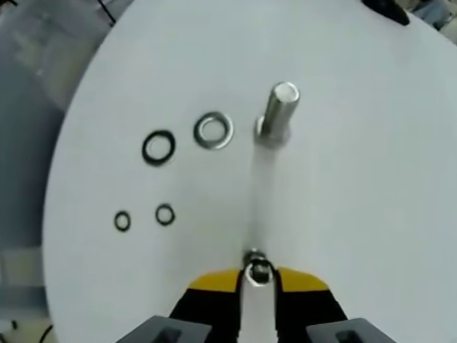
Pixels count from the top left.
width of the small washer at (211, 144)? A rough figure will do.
~37 mm
